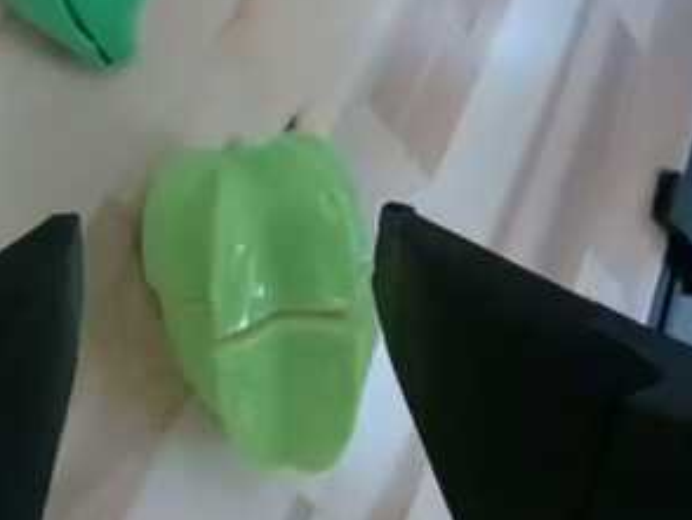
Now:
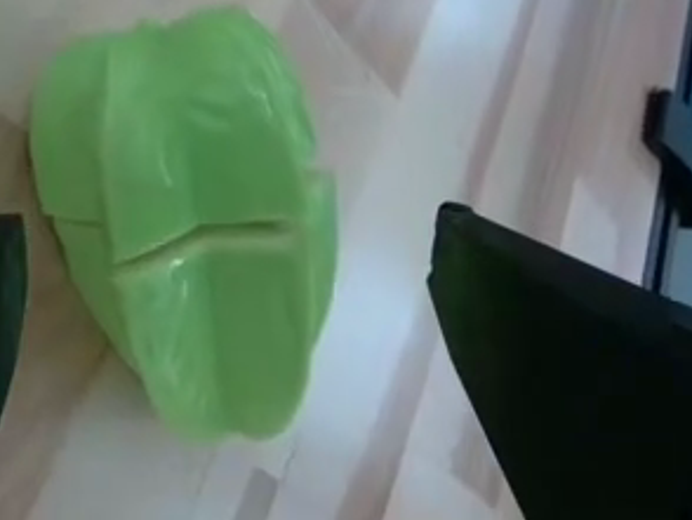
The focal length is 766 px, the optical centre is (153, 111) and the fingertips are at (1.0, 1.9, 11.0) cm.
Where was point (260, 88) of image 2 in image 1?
[332, 208]
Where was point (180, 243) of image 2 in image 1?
[263, 323]
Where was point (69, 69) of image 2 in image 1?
[179, 177]
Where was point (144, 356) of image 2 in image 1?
[229, 407]
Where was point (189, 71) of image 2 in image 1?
[277, 191]
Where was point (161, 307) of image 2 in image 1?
[245, 371]
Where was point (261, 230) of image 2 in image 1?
[326, 318]
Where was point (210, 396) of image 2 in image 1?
[274, 439]
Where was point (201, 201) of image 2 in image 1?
[280, 291]
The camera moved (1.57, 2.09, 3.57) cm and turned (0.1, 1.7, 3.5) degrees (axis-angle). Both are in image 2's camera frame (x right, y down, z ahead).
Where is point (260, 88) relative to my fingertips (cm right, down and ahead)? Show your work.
Same point in image 1: (332, 208)
Lens distortion: small
Corrected for the turn = (332, 208) rotated by (-0.1, -1.7, -3.5) degrees = (314, 198)
Parallax in y = 198 − 88 = 110 px
Pixels from centre = 198 − 111 = 87 px
Depth = (focal length × move down − pixels from centre × move ahead) / parallax = (766 × 2.09 − 87 × 3.57) / 110 = (1600.94 − 310.59) / 110 = 1290.35 / 110 = 11.7 cm
Right of the camera = (x − centre x) × depth / focal length = (260 − 153) × 11.7 / 766 = 1.6 cm
Down from the camera = (y − centre y) × depth / focal length = (88 − 111) × 11.7 / 766 = -0.4 cm
Offset = (right, down, depth) − fingertips = (1.6, -0.4, 11.7) − (1.0, 1.9, 11.0) = (0.6, -2.3, 0.7) cm
Would closing now pinch that exact spot? no
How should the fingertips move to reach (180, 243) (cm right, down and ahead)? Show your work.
Same point in image 1: (263, 323)
Lens distortion: small
Corrected for the turn = (263, 323) rotated by (-0.1, -1.7, -3.5) degrees = (253, 317)
Parallax in y = 317 − 243 = 74 px
Pixels from centre = 317 − 111 = 206 px
Depth = (focal length × move down − pixels from centre × move ahead) / parallax = (766 × 2.09 − 206 × 3.57) / 74 = (1600.94 − 735.42) / 74 = 865.52 / 74 = 11.7 cm
Right of the camera = (x − centre x) × depth / focal length = (180 − 153) × 11.7 / 766 = 0.4 cm
Down from the camera = (y − centre y) × depth / focal length = (243 − 111) × 11.7 / 766 = 2.0 cm
Offset = (right, down, depth) − fingertips = (0.4, 2.0, 11.7) − (1.0, 1.9, 11.0) = (-0.6, 0.1, 0.7) cm
Would closing now pinch that exact spot? maybe
